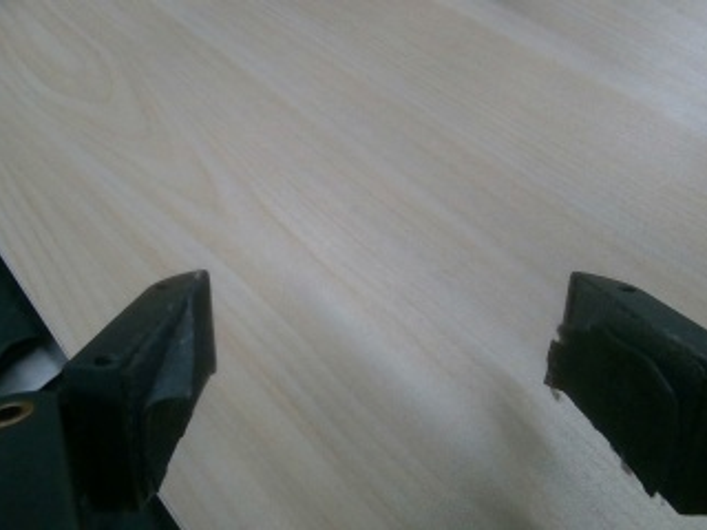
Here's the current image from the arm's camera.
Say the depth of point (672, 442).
0.07 m
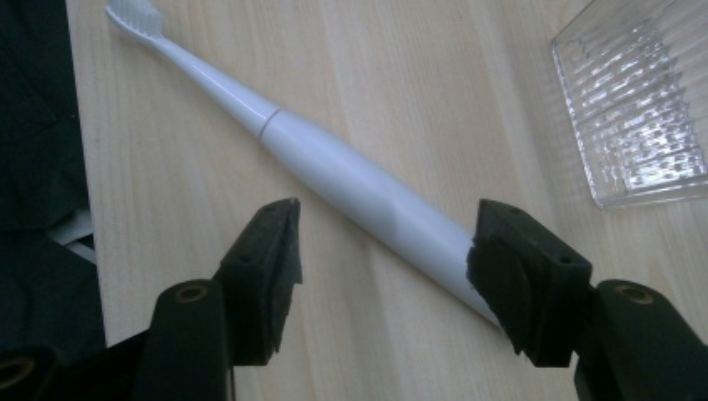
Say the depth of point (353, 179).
0.14 m
